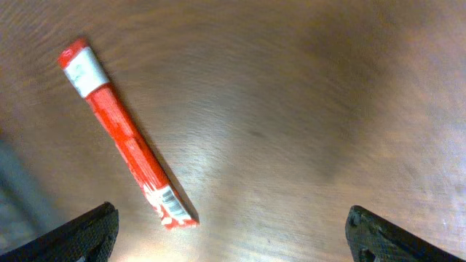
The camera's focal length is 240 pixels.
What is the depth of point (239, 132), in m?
0.127
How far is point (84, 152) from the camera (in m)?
0.229
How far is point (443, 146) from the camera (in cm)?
8.5
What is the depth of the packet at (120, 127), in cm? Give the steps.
Physical size ≈ 15.7 cm
Opposite edges: (69, 47), (184, 226)
Size in pixels = sqrt((184 - 69)^2 + (226 - 47)^2) = 213 px
Depth = focal length * physical size / size in pixels = 240 * 15.7 / 213 = 17.7 cm
